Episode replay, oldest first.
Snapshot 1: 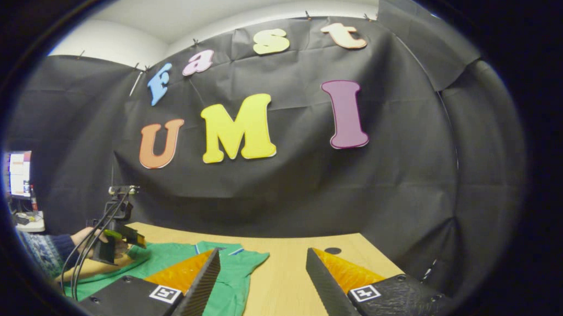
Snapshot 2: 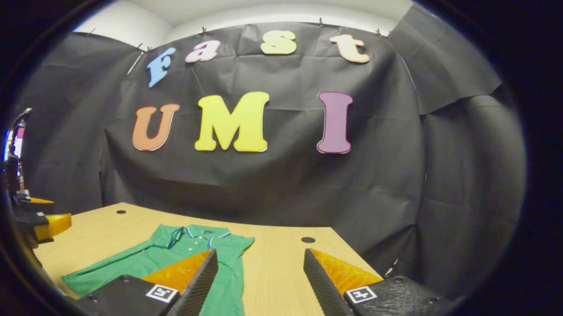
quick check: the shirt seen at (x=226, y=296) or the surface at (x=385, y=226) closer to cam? shirt seen at (x=226, y=296)
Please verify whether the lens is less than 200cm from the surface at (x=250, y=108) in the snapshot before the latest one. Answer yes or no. yes
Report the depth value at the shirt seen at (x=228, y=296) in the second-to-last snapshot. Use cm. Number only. 23.1
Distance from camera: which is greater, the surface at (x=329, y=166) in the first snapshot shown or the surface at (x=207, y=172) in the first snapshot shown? surface at (x=207, y=172) in the first snapshot shown
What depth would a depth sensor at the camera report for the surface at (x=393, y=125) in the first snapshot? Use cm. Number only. 56.2
